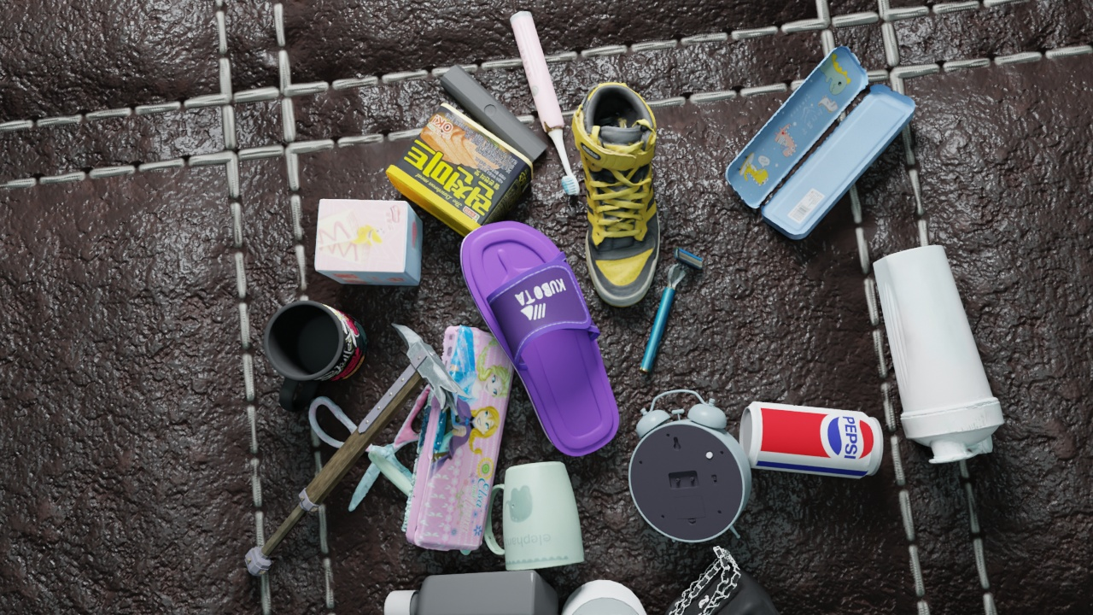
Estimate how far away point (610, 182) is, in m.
0.794
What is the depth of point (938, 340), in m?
0.777
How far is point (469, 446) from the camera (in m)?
0.808
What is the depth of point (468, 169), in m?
0.834
